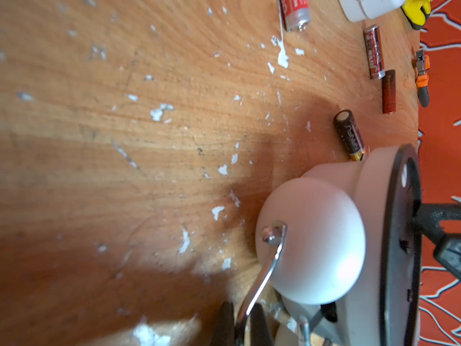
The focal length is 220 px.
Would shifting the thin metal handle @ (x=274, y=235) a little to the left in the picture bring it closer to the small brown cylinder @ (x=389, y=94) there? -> no
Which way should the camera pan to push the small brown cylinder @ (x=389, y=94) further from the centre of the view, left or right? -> left
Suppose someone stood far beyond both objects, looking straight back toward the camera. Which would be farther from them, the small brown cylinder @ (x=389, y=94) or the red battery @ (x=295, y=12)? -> the red battery
